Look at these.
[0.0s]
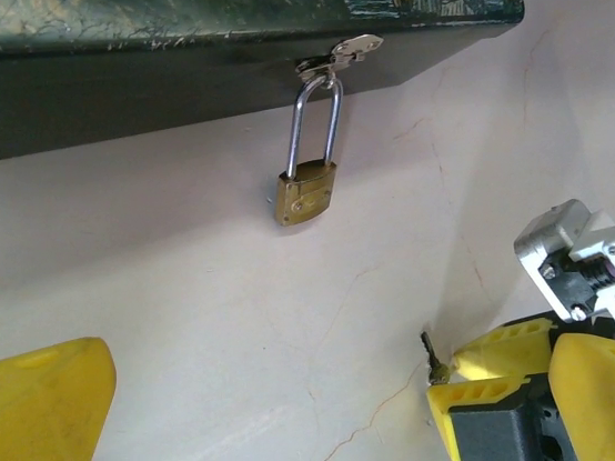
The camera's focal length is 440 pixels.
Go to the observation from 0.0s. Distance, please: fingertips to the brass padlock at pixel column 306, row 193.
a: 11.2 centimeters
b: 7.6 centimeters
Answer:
a
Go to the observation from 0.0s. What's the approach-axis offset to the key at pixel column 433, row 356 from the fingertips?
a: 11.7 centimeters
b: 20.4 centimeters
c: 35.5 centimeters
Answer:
a
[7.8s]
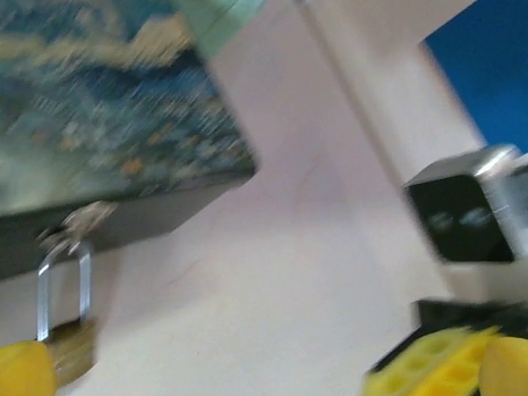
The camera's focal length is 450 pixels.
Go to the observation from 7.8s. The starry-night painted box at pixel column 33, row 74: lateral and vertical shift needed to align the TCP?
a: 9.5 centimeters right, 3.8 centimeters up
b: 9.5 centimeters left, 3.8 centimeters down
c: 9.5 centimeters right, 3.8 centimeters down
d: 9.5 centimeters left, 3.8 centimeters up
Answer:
d
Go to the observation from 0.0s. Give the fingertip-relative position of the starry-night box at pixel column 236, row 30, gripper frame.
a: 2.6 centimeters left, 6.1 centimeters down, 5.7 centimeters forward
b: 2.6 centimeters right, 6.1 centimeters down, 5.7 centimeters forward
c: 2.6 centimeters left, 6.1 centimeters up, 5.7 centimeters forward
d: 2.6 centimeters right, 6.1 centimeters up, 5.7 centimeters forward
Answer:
c
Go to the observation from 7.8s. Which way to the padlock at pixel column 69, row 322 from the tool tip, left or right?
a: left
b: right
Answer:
a
